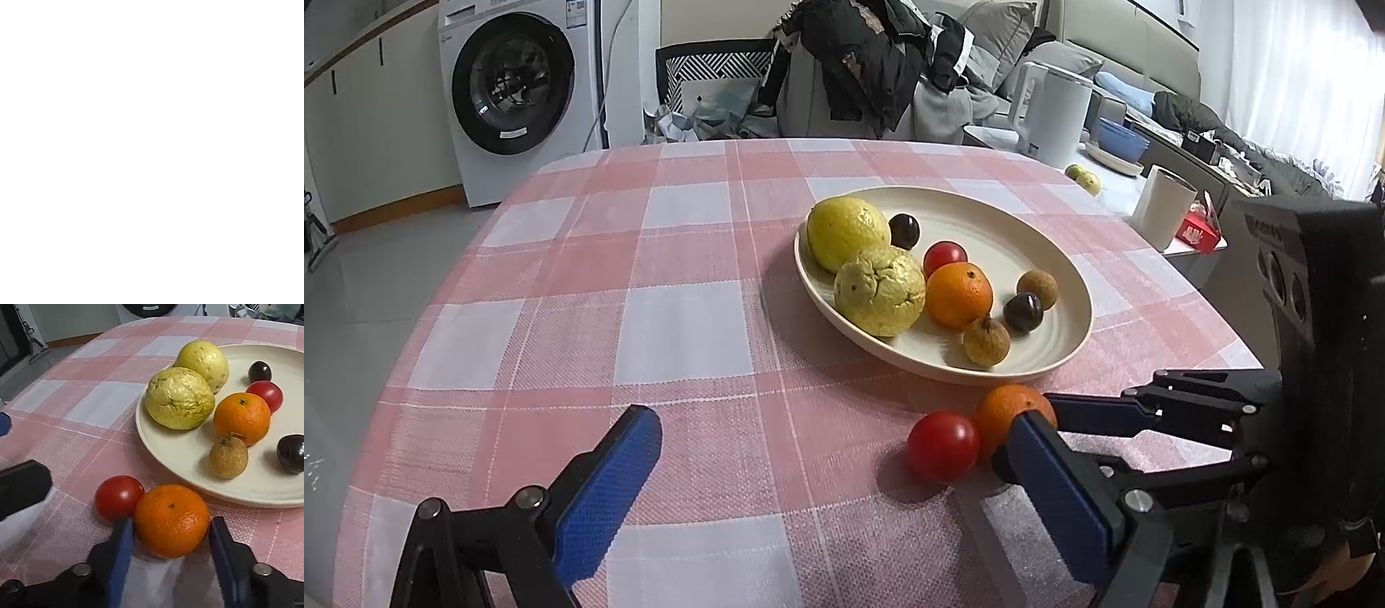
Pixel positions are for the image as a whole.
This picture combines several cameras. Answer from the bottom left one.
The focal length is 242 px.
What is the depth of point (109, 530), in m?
0.152
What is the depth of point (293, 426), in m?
0.177
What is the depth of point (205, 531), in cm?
12.2
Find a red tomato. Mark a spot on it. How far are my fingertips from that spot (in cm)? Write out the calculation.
Where the fingertips would meet: pixel (171, 532), depth ≈ 12.9 cm
Red tomato: pixel (118, 496), depth ≈ 13.8 cm
Forward = object depth − fingertip depth = 13.8 − 12.9 = 0.9 cm
Right of the fingertips ≈ -3.1 cm
Down from the fingertips ≈ -1.8 cm
Distance = √(forward² + right² + down²) = √(0.9² + (-3.1)² + (-1.8)²) = 3.7 cm
